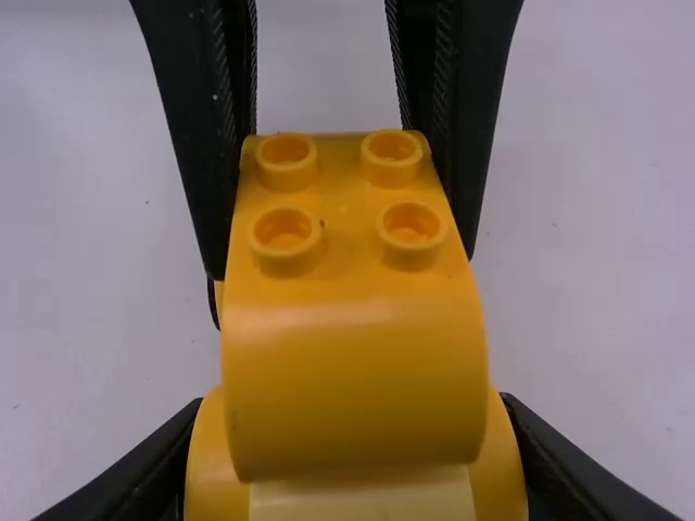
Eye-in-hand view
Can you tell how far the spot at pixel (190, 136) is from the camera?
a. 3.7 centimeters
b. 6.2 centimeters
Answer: b. 6.2 centimeters
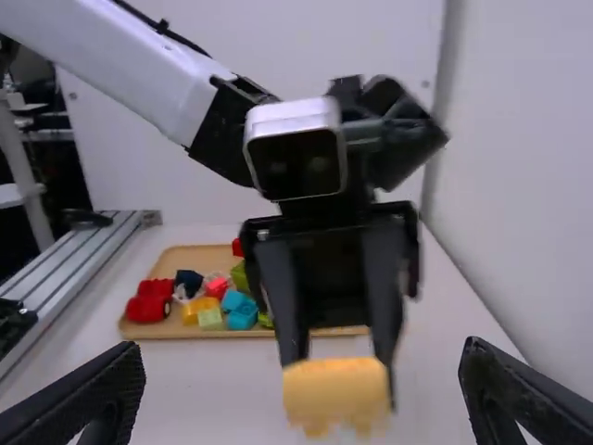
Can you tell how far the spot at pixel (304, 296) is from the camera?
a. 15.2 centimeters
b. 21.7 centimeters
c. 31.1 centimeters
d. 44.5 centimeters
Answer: b. 21.7 centimeters
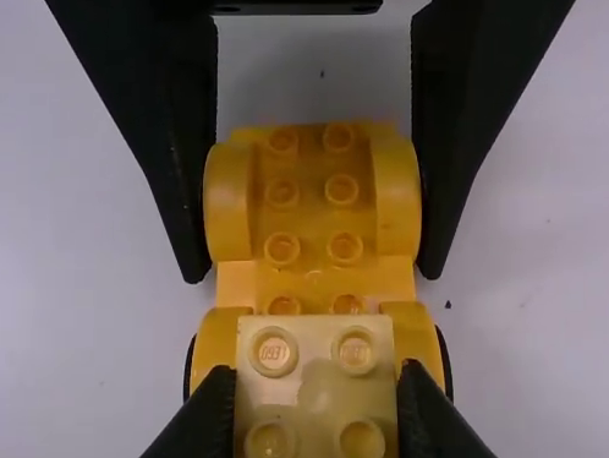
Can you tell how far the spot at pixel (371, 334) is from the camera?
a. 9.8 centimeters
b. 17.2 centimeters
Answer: a. 9.8 centimeters
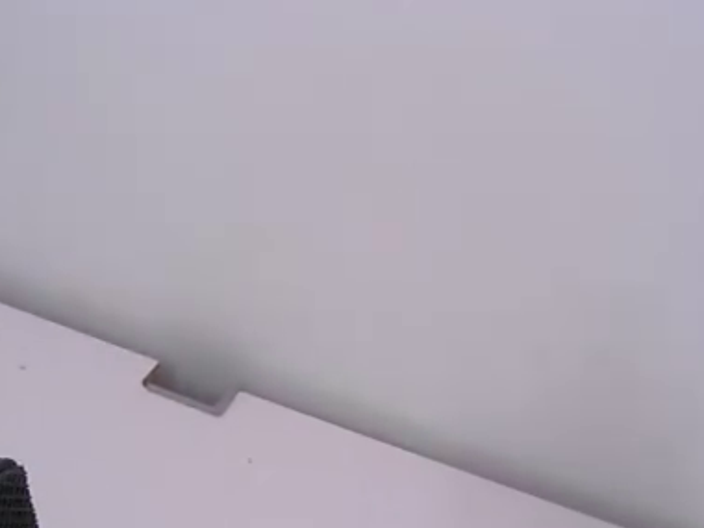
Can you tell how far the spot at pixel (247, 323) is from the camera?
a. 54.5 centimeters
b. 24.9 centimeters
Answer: a. 54.5 centimeters
